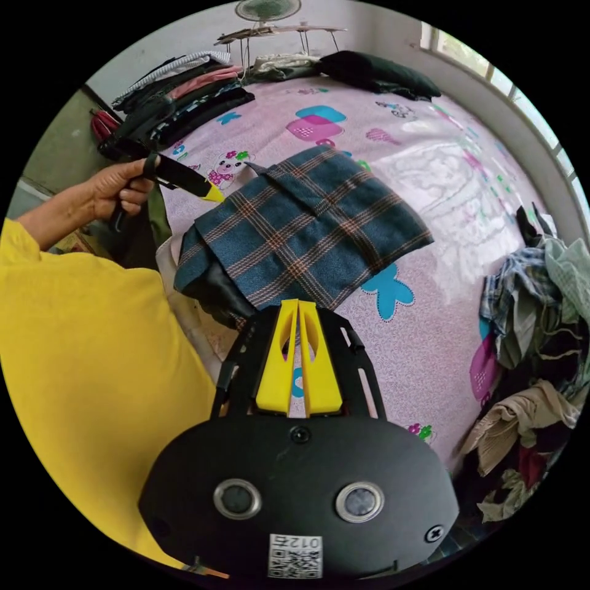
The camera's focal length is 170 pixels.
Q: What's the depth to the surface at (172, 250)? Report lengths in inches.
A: Approximately 11.2 in.
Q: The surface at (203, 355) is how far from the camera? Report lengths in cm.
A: 25.6 cm.
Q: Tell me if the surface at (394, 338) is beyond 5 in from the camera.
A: Yes.
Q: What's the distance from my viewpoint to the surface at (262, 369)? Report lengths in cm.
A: The camera is 7.1 cm from the surface at (262, 369).
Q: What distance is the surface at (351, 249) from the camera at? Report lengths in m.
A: The surface at (351, 249) sits about 0.233 m away.
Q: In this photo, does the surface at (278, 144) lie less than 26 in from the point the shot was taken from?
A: Yes.
